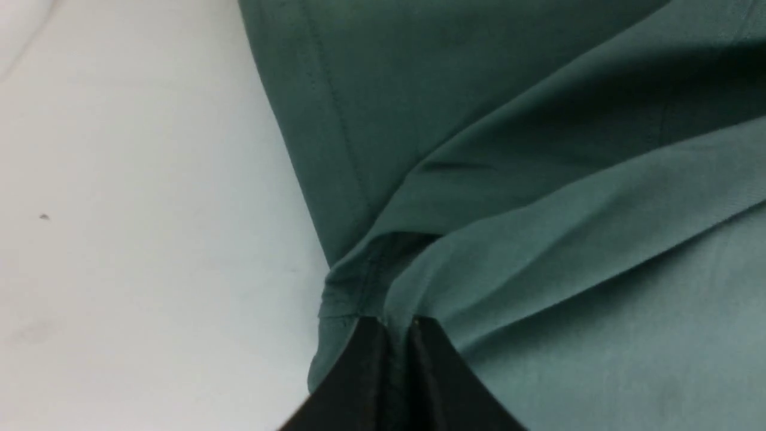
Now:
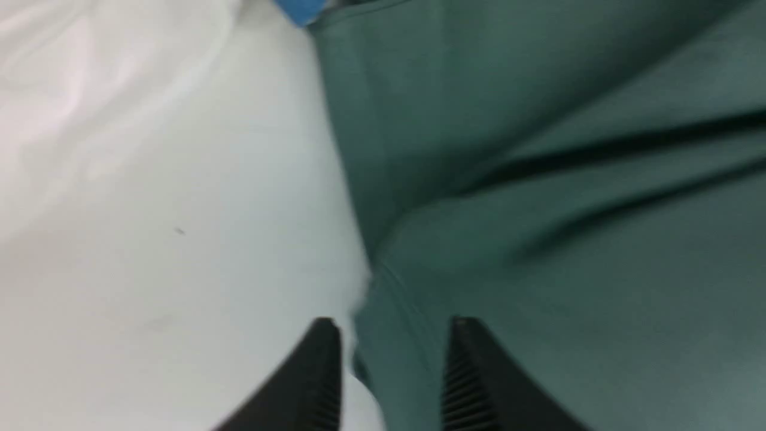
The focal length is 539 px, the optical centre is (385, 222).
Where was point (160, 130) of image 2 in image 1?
[39, 95]
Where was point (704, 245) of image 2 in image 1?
[741, 253]
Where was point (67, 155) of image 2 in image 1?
out of view
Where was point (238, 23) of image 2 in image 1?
out of view
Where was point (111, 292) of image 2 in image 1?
out of view
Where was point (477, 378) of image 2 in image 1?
on the gripper
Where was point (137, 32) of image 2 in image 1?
out of view
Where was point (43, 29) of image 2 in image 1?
out of view
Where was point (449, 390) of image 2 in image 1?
on the gripper
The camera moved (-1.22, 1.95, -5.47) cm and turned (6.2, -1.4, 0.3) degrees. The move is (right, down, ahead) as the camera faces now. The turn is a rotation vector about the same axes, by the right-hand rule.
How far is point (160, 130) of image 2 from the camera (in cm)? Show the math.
In image 1: (39, 95)
Lens distortion: small
With the camera's turn undone = (39, 95) rotated by (-6.2, 1.4, -0.3) degrees = (63, 158)
Shift in x = 63 - 160 = -97 px
Pixels from centre = 63 - 385 = -322 px
Depth = (focal length * move right - pixels from centre * move ahead) / shift = (539 * (-1.22) - (-322) * (-5.47)) / (-97) = (-657.58 - 1761.34) / (-97) = -2418.92 / (-97) = 24.9 cm
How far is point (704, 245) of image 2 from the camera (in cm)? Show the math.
In image 1: (741, 253)
Lens distortion: small
With the camera's turn undone = (741, 253) rotated by (-6.2, 1.4, -0.3) degrees = (765, 311)
Shift in y = 311 - 245 = 66 px
Pixels from centre = 311 - 222 = 89 px
Depth = (focal length * move down - pixels from centre * move ahead) / shift = (539 * 1.95 - 89 * (-5.47)) / 66 = (1051.05 - (-486.83)) / 66 = 1537.88 / 66 = 23.3 cm
